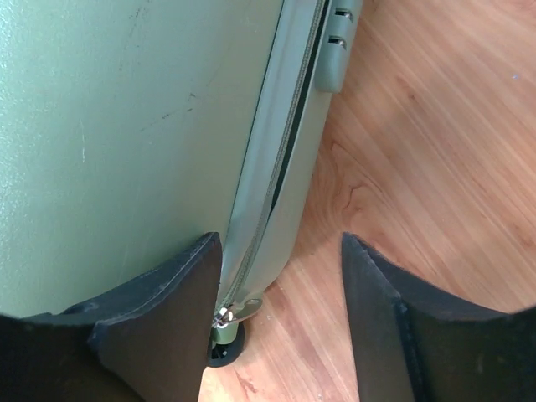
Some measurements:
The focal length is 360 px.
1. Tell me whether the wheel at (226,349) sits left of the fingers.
Yes.
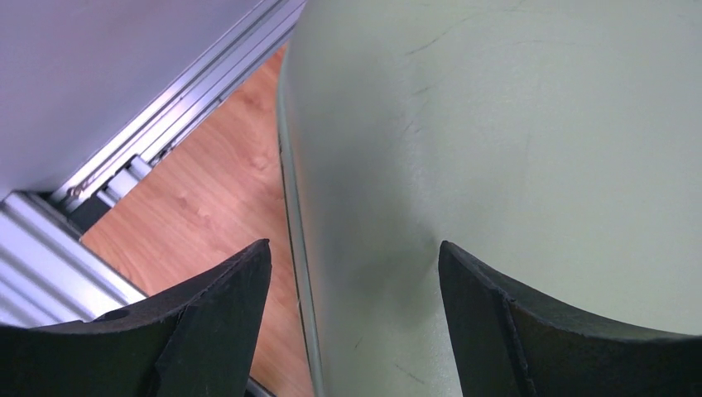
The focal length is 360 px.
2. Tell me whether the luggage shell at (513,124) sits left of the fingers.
No.
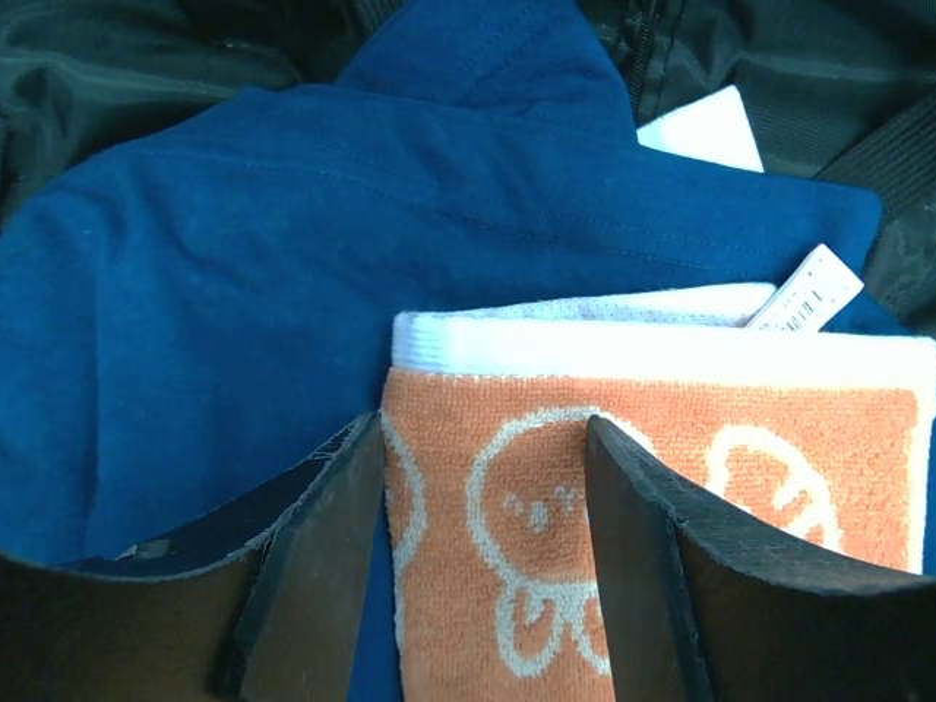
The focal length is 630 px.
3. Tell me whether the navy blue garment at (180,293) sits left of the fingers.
Yes.
